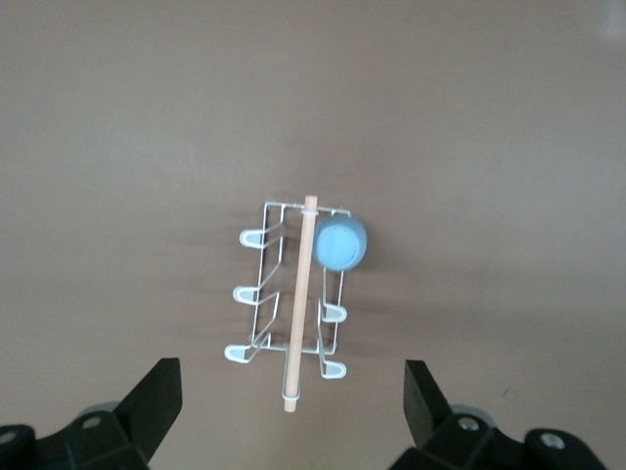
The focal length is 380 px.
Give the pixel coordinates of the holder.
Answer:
[256,294]

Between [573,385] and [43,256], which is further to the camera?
[573,385]

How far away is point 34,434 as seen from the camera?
11.6 centimetres

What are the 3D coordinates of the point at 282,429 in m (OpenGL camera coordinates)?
(-0.056, -0.314, -0.624)

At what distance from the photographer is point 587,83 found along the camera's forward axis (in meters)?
0.587

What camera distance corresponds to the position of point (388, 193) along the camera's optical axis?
1.947ft

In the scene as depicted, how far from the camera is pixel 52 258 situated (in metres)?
0.587

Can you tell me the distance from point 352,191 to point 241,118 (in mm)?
203

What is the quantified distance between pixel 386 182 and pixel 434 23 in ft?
0.820

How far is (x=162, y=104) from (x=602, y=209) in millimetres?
711

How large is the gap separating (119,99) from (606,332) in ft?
2.834

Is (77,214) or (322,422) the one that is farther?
(322,422)

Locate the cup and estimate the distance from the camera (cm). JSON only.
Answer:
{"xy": [340, 244], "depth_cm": 43.7}

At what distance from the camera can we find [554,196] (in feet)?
1.973

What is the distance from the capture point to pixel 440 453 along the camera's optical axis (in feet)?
0.296

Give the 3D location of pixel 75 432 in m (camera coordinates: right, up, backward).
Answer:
(-0.066, -0.053, -0.102)

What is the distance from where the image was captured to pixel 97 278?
592 mm

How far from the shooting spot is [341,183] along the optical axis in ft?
1.936
